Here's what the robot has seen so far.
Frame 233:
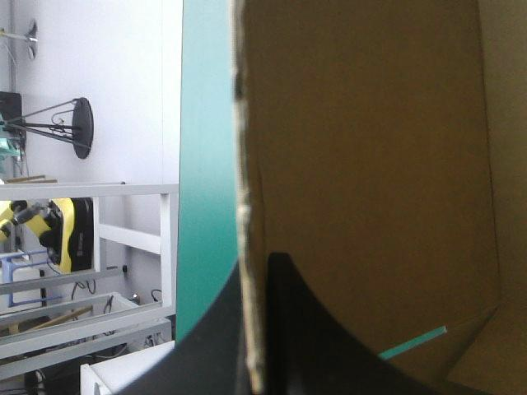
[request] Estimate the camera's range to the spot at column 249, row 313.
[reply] The spot at column 249, row 313 is at a depth of 8.4 centimeters.
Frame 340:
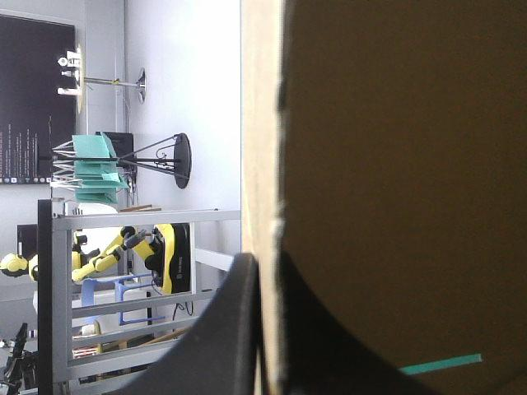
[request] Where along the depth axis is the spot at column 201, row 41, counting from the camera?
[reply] The spot at column 201, row 41 is at a depth of 269.5 centimeters.
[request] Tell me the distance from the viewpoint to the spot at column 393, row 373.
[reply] From where the picture was taken, the spot at column 393, row 373 is about 6.3 centimeters away.
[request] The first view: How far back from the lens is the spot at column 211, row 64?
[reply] Measured from the camera, the spot at column 211, row 64 is 49.0 centimeters away.
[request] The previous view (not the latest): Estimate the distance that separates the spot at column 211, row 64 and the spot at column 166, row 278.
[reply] Measured in 3D, the distance from the spot at column 211, row 64 to the spot at column 166, row 278 is 148.7 centimeters.
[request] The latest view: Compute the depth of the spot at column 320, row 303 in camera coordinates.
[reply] From where the picture was taken, the spot at column 320, row 303 is about 8.8 centimeters away.
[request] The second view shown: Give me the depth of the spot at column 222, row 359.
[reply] The spot at column 222, row 359 appears at a camera distance of 6.7 centimeters.
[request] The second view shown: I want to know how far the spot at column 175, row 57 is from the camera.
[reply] Measured from the camera, the spot at column 175, row 57 is 311.1 centimeters away.
